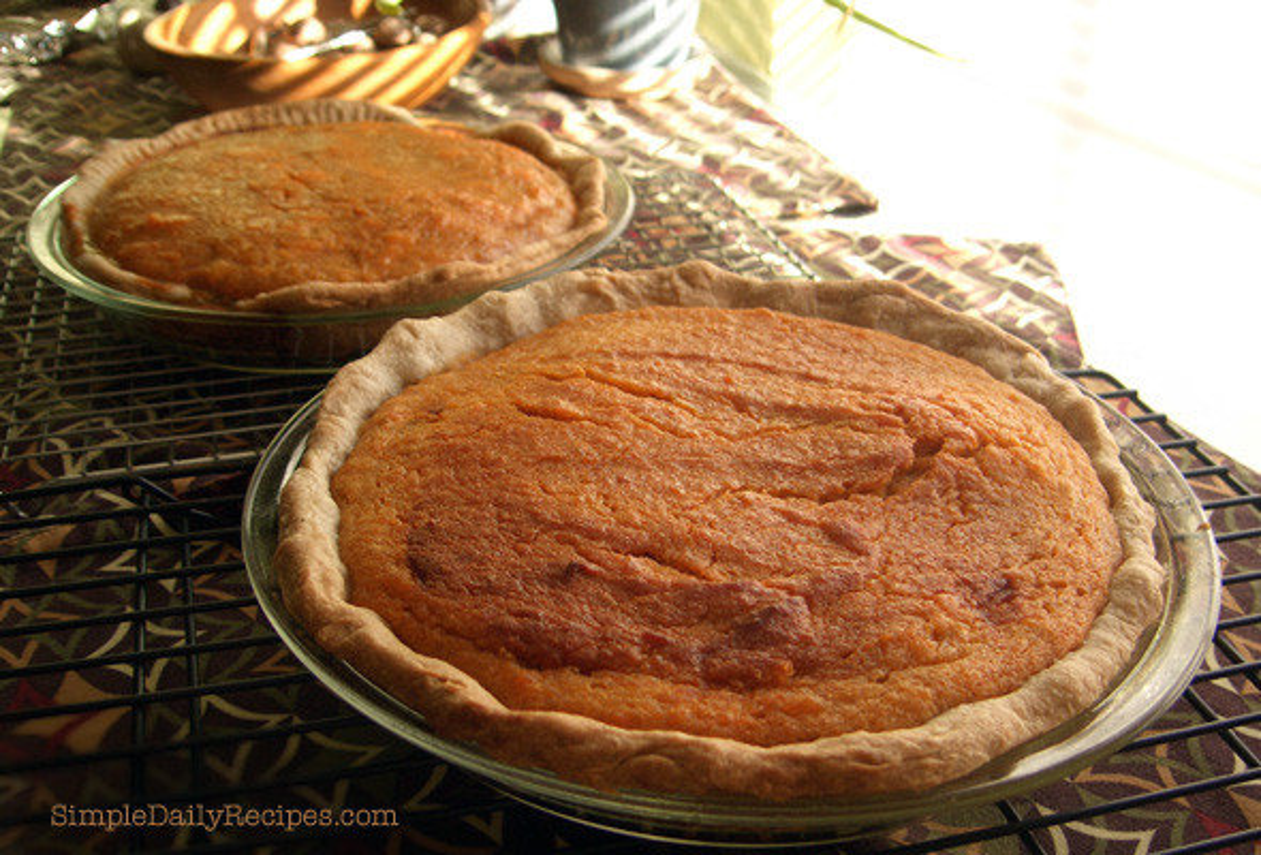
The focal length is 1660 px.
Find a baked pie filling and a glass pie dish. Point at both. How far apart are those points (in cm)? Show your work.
Baked pie filling: pixel (727, 541), depth ≈ 45.5 cm
Glass pie dish: pixel (806, 815), depth ≈ 37.5 cm
Gap across the image ≈ 5.8 cm
Depth gap = 45.5 - 37.5 = 8.0 cm
Total distance = sqrt(gap across the image^2 + depth gap^2) = sqrt(5.8^2 + 8.0^2) = 9.9 cm
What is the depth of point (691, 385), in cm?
52.7
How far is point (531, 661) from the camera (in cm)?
42.3
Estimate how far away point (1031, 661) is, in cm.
42.7
